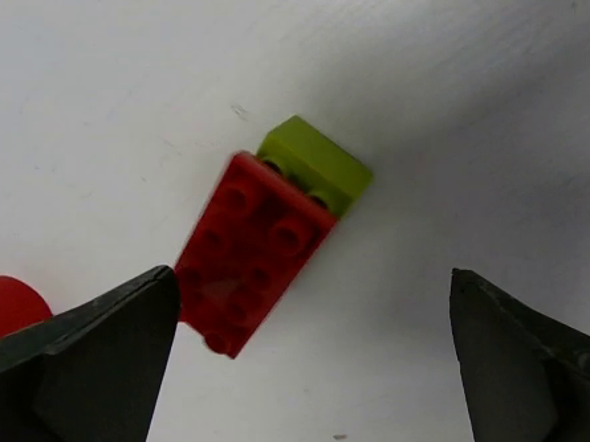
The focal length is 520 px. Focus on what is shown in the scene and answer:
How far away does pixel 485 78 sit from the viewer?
0.137m

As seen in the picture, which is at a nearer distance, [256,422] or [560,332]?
[560,332]

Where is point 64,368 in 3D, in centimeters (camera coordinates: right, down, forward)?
(-3.9, 2.5, 8.9)

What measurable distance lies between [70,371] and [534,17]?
13.0 cm

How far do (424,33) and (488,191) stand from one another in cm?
5.0

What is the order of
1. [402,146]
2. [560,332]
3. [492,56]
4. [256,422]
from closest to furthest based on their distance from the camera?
[560,332], [492,56], [402,146], [256,422]

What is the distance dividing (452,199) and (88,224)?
0.479 feet

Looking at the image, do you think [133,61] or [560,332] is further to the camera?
[133,61]

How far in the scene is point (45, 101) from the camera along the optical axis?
0.632 ft

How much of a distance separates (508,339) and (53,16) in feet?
0.549

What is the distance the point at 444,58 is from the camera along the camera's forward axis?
0.139 m

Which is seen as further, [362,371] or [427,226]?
[362,371]

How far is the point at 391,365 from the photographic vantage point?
202 millimetres

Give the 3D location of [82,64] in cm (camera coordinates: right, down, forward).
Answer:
(-7.1, -5.3, 17.9)

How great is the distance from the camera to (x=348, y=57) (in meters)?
0.147

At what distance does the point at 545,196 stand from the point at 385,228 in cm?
5.0

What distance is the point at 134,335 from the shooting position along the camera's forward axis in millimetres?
120

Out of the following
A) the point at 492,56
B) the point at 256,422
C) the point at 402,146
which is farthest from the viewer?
the point at 256,422

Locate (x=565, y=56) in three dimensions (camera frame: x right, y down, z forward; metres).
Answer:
(0.069, -0.042, 0.128)

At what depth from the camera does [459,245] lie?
6.50 inches

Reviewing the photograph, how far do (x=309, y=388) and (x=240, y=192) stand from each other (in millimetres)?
116

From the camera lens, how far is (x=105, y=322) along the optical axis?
0.105 metres

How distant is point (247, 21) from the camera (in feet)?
0.499
